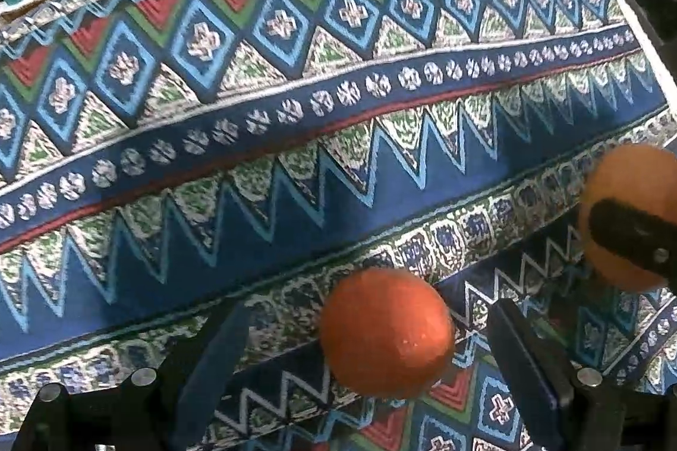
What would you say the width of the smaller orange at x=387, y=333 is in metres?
0.047
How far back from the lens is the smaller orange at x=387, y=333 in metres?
0.111
